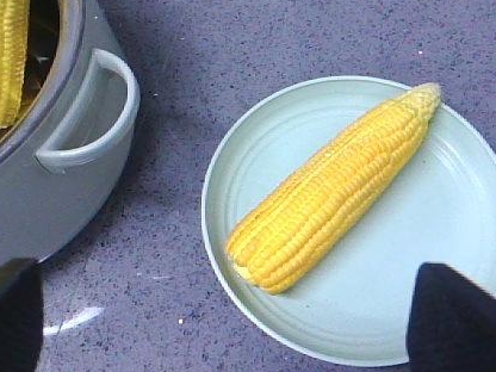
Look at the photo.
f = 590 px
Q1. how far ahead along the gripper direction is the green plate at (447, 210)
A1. Approx. 24.8 cm.

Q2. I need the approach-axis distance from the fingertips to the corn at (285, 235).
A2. Approx. 21.0 cm.

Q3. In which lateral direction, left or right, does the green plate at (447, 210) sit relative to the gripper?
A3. Right.

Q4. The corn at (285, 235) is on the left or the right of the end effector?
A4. Right.

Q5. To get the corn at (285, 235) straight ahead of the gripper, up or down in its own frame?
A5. Down.

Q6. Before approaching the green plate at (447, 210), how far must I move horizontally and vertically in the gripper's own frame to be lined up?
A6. Right: 14.4 cm; down: 10.1 cm.

